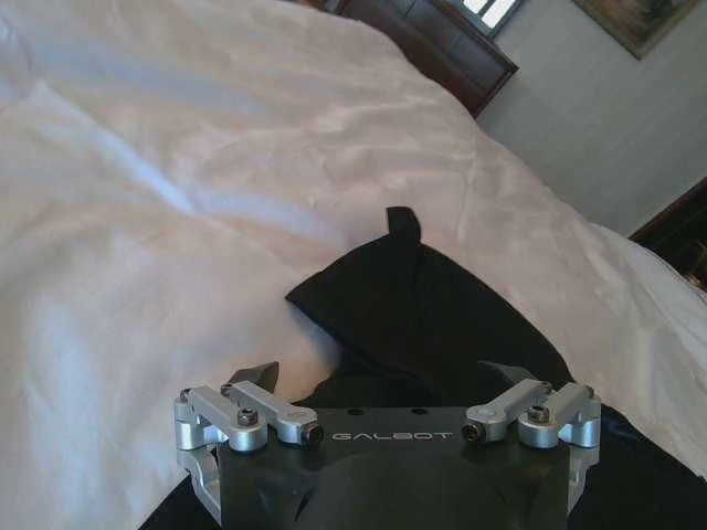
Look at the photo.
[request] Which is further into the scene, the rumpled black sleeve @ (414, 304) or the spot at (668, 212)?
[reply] The spot at (668, 212)
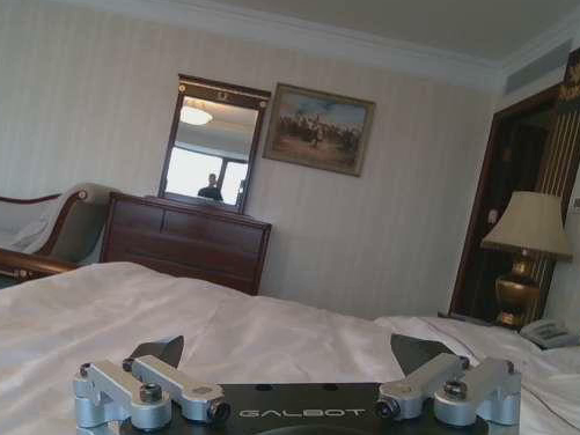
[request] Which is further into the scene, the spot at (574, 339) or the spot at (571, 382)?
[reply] The spot at (574, 339)
